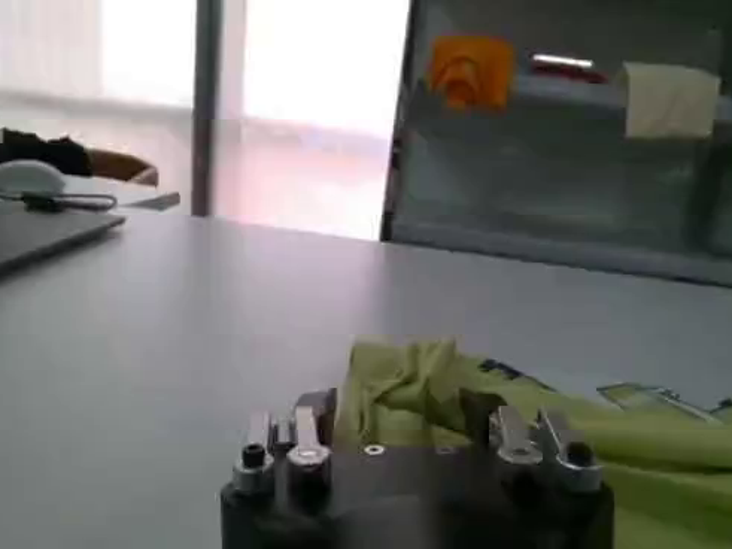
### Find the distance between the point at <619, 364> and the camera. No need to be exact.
0.3 m

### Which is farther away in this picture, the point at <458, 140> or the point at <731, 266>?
The point at <458, 140>

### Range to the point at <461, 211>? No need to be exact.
1.4 m

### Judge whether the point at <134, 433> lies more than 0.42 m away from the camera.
No

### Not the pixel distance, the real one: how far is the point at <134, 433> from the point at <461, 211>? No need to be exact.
1.3 m

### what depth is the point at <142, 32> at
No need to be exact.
1.7 m

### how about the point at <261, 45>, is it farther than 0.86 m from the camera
Yes

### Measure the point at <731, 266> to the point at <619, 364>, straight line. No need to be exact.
1.1 m

